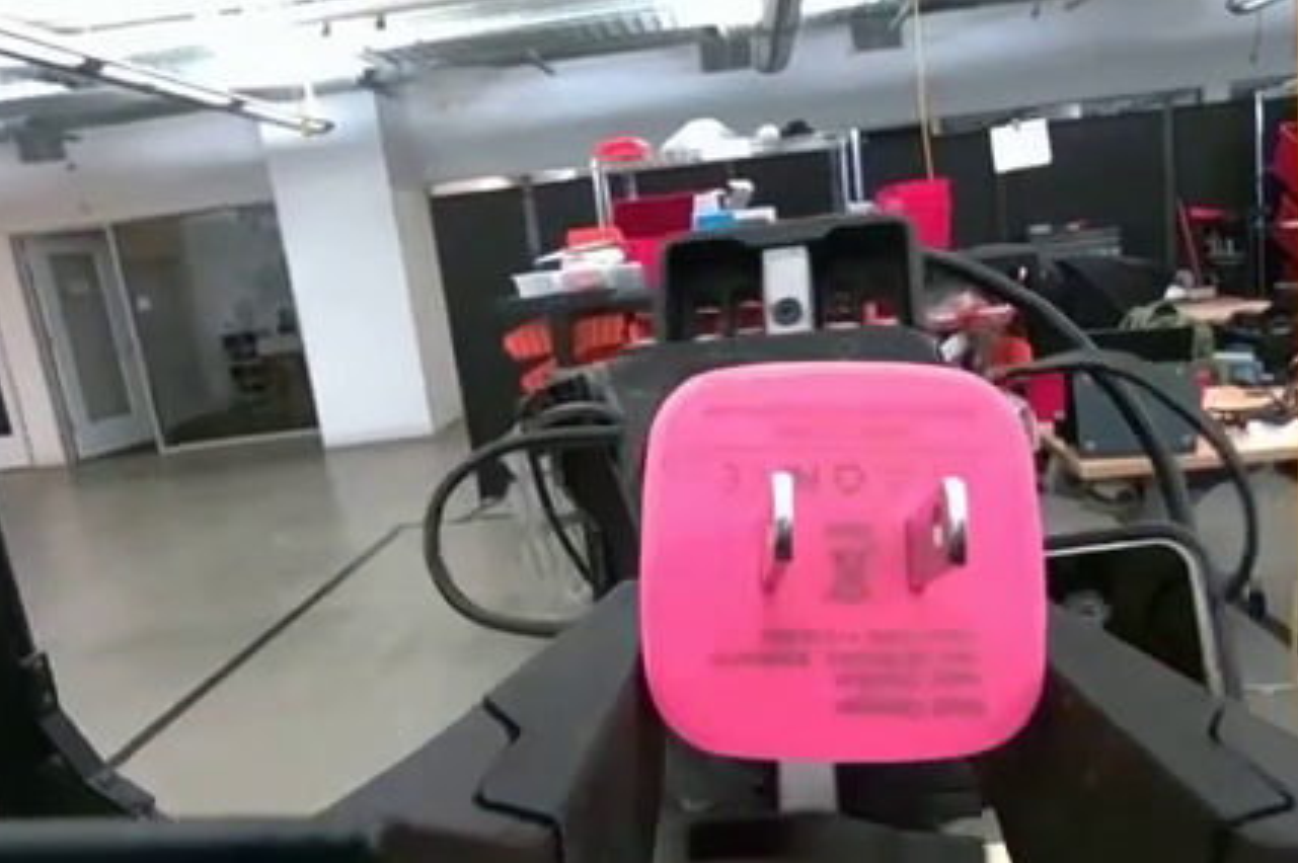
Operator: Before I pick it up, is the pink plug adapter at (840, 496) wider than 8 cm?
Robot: No.
